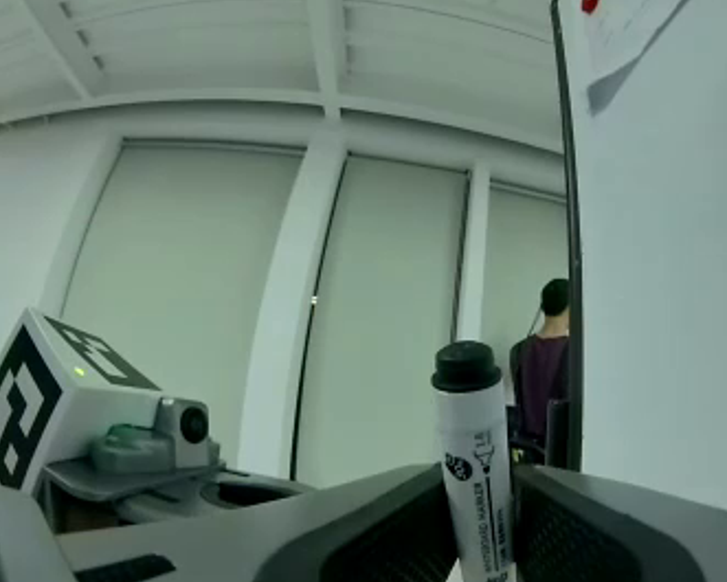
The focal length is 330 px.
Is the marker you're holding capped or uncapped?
It's capped.
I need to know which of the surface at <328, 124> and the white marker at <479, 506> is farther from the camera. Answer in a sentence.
Ranking the surface at <328, 124> and the white marker at <479, 506> by depth, the farther comes out as the surface at <328, 124>.
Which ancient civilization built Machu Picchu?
The Inca built Machu Picchu in the 15th century.
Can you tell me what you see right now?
My gripper is holding a whiteboard marker in a white room with tall covered windows, with a box with black-and-white patterns on the left and a person facing away on the right.
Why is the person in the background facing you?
They aren't; their back is to me.
